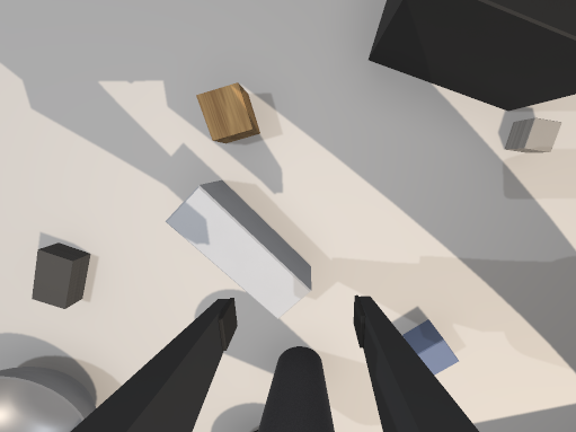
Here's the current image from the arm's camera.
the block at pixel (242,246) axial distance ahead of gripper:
2.0 inches
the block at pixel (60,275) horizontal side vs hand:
left
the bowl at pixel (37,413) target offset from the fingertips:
11.3 inches left / 7.3 inches down / 3.7 inches forward
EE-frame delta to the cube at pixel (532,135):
6.8 inches right / 3.7 inches up / 3.2 inches forward
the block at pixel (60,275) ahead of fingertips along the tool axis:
3.2 inches
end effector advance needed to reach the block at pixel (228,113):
2.8 inches
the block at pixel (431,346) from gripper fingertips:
6.3 inches
